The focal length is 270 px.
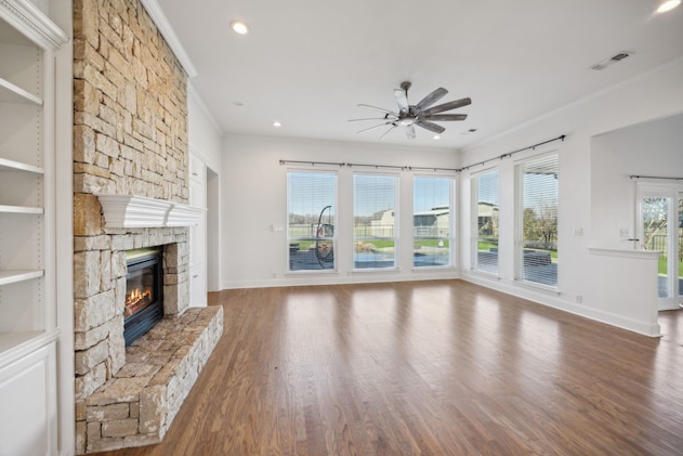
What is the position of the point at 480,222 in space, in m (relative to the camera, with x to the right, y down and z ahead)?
(3.18, -0.13, 6.31)

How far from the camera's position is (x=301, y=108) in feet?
14.2

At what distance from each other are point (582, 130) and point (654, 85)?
33.9 inches

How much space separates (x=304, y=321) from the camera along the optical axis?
3768 mm

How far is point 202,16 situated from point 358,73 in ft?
5.51

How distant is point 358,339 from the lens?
3.19 meters

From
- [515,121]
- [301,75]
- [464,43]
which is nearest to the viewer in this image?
[464,43]

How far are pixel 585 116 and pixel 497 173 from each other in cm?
181

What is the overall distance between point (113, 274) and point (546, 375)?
3.51 meters

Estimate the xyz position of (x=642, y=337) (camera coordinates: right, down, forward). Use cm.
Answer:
(357, 129, 326)

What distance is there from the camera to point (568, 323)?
12.2ft

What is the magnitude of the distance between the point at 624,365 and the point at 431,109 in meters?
3.23

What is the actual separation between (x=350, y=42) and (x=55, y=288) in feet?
9.86

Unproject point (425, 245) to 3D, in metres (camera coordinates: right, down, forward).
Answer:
(2.05, 0.42, 6.67)

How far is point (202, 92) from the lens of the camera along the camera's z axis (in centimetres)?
383

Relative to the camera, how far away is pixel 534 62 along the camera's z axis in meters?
3.06

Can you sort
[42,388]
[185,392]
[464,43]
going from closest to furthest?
[42,388]
[185,392]
[464,43]

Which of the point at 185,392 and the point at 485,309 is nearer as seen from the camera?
the point at 185,392

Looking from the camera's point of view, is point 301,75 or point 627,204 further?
point 627,204

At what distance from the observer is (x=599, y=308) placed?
3.84m

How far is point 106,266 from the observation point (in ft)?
5.77

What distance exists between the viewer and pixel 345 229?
6.10 meters

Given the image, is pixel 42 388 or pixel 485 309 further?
pixel 485 309
